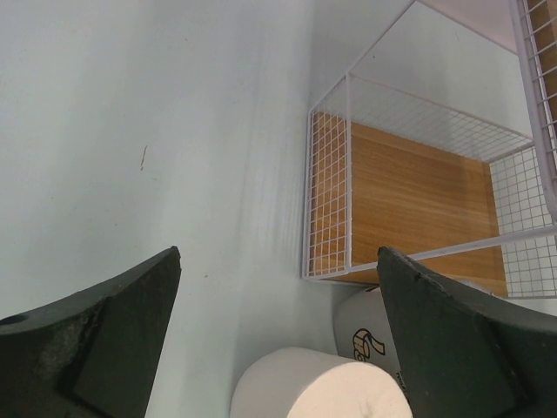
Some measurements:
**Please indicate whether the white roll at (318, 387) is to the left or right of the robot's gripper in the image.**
Right

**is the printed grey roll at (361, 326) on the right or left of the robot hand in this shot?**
Right

